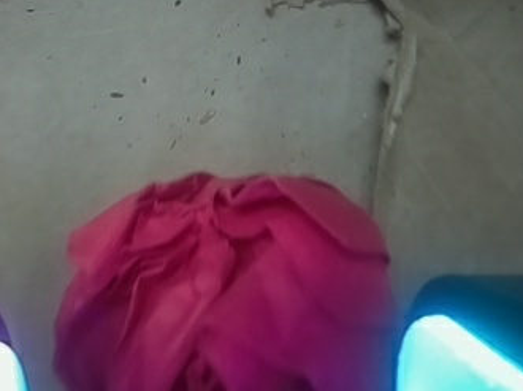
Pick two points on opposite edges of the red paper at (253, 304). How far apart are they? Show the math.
Physical span ≈ 5.3 cm
Endpoints: (65, 295), (391, 312)
Span in pixels = √((391 - 65)² + (312 - 295)²) = 326 px
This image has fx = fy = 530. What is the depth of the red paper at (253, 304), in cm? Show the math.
Distance = focal length · physical span / span in pixels = 530 · 5.3 / 326 = 8.6 cm
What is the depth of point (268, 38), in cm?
11.4
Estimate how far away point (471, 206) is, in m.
0.11
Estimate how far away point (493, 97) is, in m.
0.11
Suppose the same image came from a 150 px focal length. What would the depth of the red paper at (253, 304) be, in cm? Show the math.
Distance = focal length · physical span / span in pixels = 150 · 5.3 / 326 = 2.4 cm
